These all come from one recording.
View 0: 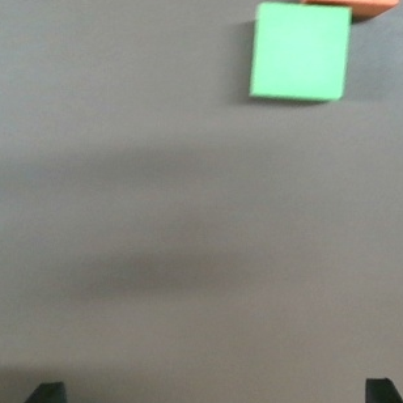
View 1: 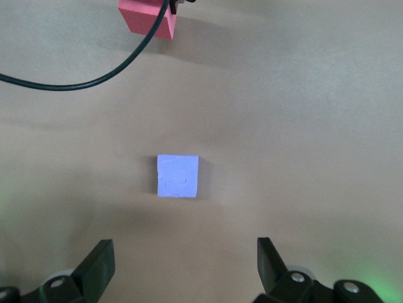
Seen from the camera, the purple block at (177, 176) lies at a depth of 36 centimetres.
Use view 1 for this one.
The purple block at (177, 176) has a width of 6 centimetres.
